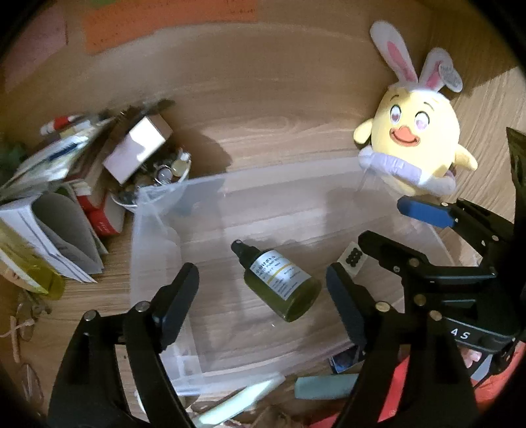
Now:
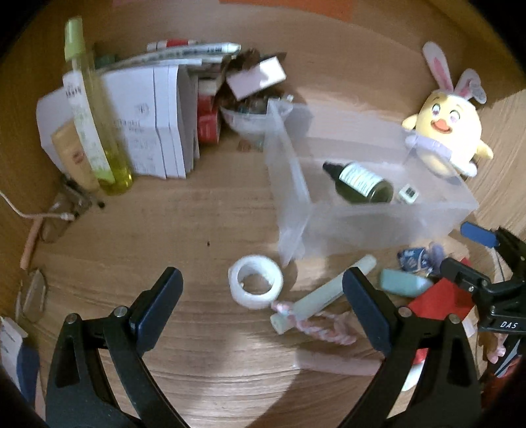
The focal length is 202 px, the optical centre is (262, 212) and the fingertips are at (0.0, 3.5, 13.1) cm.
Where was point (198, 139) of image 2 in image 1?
[98, 236]
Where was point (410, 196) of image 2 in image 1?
[352, 266]
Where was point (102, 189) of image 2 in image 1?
[45, 295]
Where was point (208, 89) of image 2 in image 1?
[83, 191]
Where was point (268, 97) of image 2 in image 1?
[156, 167]
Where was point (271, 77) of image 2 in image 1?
[148, 146]
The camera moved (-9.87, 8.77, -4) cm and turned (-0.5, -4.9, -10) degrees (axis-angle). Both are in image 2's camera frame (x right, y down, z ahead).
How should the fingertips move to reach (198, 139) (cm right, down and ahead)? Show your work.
In image 1: (98, 236)
Lens distortion: too large to triangulate
Depth by eye ~ 24.7 cm
Right of the camera ~ -8.5 cm
Down from the camera ~ -9.7 cm
From the fingertips = (right, down, depth) - fingertips = (-8.5, -9.7, 24.7) - (0.0, 3.5, 13.1) = (-8.5, -13.2, 11.6) cm
Between the fingers? no
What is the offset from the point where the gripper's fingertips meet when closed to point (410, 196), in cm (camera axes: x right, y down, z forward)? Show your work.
In image 1: (352, 266)
Lens distortion: too large to triangulate
Depth by eye ~ 21.5 cm
Right of the camera ~ 19.6 cm
Down from the camera ~ -2.1 cm
From the fingertips = (right, down, depth) - fingertips = (19.6, -2.1, 21.5) - (0.0, 3.5, 13.1) = (19.6, -5.6, 8.4) cm
Between the fingers? no
